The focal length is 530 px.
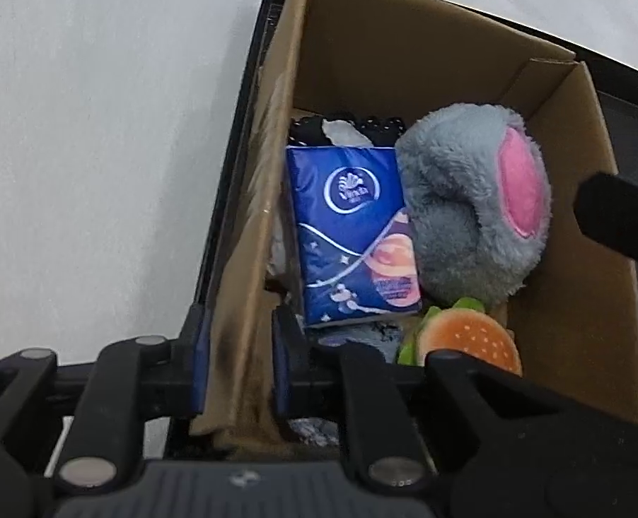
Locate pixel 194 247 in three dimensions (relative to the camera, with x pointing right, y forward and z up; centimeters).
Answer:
(-5.5, 23.0, 0.5)

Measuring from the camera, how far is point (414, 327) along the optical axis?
0.20 m

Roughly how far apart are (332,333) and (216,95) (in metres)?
0.15

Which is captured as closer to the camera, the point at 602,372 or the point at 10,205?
the point at 602,372

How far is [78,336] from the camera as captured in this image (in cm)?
20.1

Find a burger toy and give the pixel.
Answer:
(471,340)

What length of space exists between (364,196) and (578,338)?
104mm

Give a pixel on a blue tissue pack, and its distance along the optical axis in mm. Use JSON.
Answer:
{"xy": [349, 238], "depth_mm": 186}

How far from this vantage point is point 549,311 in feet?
0.70

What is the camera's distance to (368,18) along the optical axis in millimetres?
209

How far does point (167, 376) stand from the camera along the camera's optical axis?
0.10 meters

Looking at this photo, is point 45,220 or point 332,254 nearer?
point 332,254

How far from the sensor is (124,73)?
26.4 centimetres

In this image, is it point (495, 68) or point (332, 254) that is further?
point (495, 68)

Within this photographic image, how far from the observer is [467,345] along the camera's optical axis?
0.19 meters

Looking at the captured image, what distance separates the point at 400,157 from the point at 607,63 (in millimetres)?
231

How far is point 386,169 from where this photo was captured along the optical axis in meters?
0.20

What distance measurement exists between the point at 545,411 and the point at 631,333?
11.2 cm

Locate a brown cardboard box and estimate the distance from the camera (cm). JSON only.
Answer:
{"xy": [595, 286], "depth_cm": 18.9}

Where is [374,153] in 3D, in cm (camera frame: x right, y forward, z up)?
(2.2, 19.9, 4.0)
